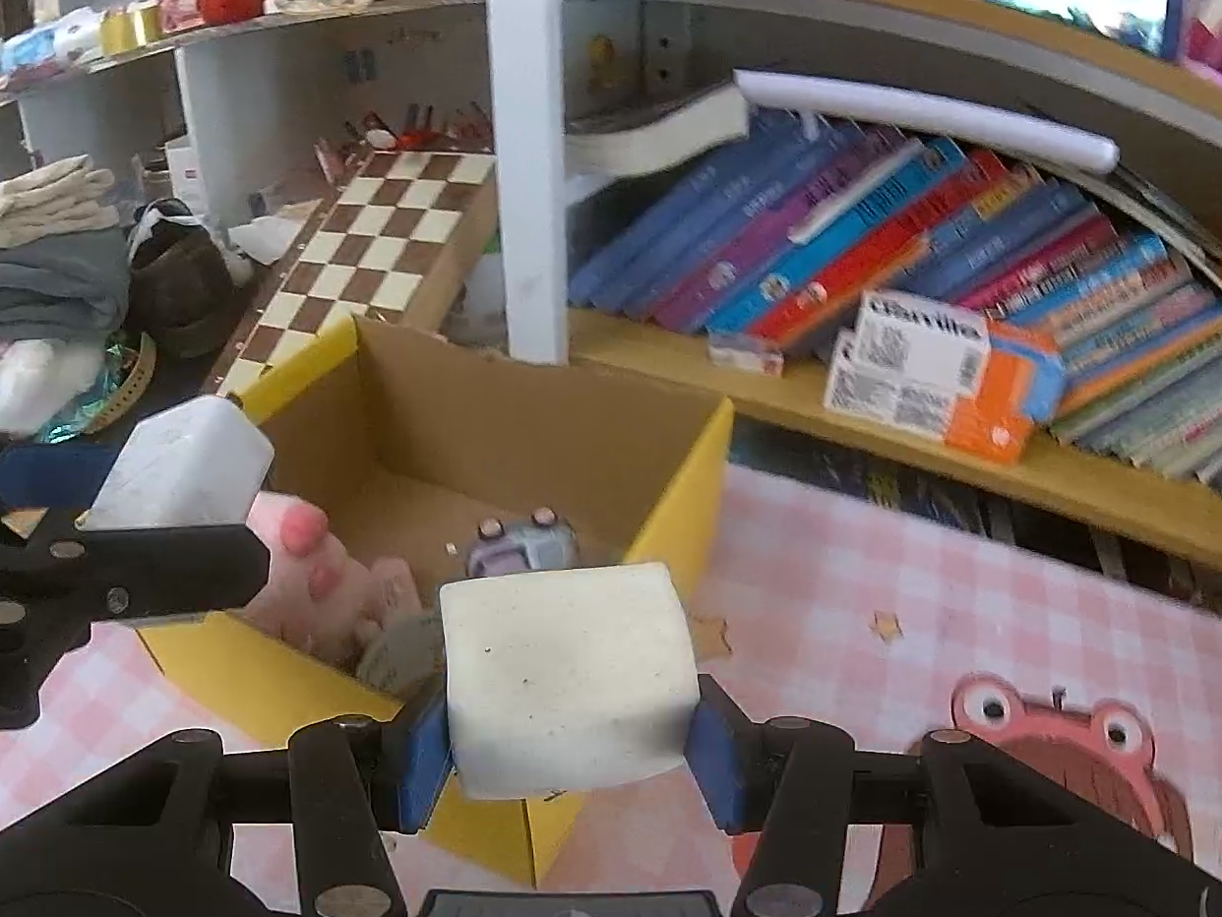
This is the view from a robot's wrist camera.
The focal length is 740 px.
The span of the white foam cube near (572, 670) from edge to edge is 45 mm.
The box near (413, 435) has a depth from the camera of 461 mm.
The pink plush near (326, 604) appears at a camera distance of 321 mm.
